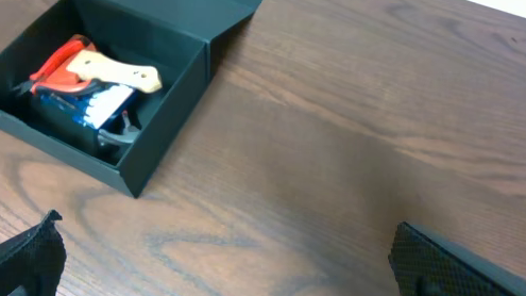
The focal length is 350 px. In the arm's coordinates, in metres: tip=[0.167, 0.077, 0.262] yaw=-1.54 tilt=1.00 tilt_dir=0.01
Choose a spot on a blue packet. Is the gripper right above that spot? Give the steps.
Blue packet: pixel (84, 109)
Spot straight below the gripper: below the picture
Gap right in the picture ≈ -0.159 m
Gap up in the picture ≈ 0.211 m
Picture right, in the arm's axes = (cos(yaw), sin(yaw)) = (cos(-1.54), sin(-1.54)) = (0.031, -1.000)
Picture up, in the arm's axes = (-sin(yaw), cos(yaw)) = (1.000, 0.031)
Move = gap right × picture right + gap up × picture up = -0.159 × (0.031, -1.000) + 0.211 × (1.000, 0.031) = (0.206, 0.166) m
Goal = tip + move = (0.167, 0.077) + (0.206, 0.166) = (0.373, 0.243) m
Length of the move = √(0.206² + 0.166²) = 0.265 m
Lined up (within 0.02 m)? 0.265 ≥ 0.02, so no
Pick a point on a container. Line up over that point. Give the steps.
Container: pixel (165, 137)
Spot straight below the gripper: below the picture
Gap right in the picture ≈ -0.062 m
Gap up in the picture ≈ 0.179 m
Picture right, in the arm's axes = (cos(yaw), sin(yaw)) = (cos(-1.54), sin(-1.54)) = (0.031, -1.000)
Picture up, in the arm's axes = (-sin(yaw), cos(yaw)) = (1.000, 0.031)
Move = gap right × picture right + gap up × picture up = -0.062 × (0.031, -1.000) + 0.179 × (1.000, 0.031) = (0.177, 0.068) m
Goal = tip + move = (0.167, 0.077) + (0.177, 0.068) = (0.344, 0.145) m
Length of the move = √(0.177² + 0.068²) = 0.190 m
Lined up already (within 0.02 m)? 0.190 ≥ 0.02, so no
